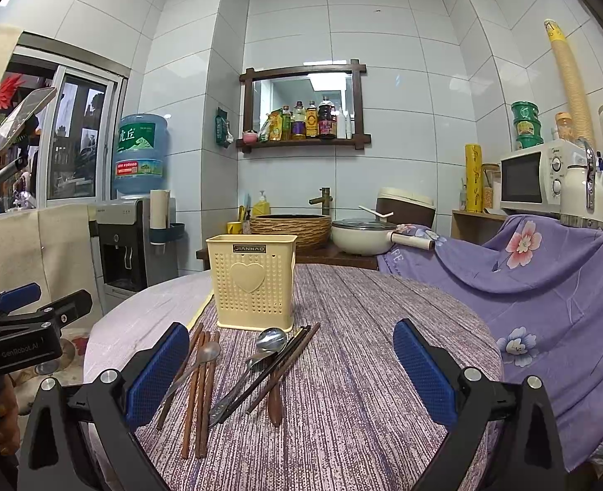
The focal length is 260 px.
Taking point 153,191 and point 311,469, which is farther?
point 153,191

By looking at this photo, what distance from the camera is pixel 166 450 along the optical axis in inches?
5.86

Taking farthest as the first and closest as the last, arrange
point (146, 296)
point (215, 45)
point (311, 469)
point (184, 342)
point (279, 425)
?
point (215, 45) → point (146, 296) → point (279, 425) → point (311, 469) → point (184, 342)

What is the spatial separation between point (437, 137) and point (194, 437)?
1589 millimetres

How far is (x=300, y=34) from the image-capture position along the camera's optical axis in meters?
1.241

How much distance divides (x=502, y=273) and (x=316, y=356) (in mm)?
670

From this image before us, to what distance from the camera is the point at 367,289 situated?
605mm

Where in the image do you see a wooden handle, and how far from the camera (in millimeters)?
(274, 402), 227 millimeters

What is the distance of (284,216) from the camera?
1.316 meters

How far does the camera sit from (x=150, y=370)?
0.069m

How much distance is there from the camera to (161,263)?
1.061 m

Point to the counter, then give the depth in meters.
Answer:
(375, 385), 0.262 meters

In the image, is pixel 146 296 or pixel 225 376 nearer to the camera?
pixel 225 376

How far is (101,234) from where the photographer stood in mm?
934

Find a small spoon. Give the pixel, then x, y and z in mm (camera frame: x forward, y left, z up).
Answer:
(205,354), at (297, 125, -143)

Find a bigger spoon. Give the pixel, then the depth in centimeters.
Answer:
[270, 342], 32.9 centimeters

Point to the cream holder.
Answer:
[251,282]

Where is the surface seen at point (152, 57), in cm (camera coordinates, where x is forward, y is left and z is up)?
(104.2, 90.3, 117.3)

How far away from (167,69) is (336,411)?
1635mm

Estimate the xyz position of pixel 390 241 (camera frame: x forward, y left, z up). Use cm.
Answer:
(95.8, -34.9, 1.7)

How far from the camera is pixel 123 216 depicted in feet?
2.907

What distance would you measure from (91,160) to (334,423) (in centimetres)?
145.4
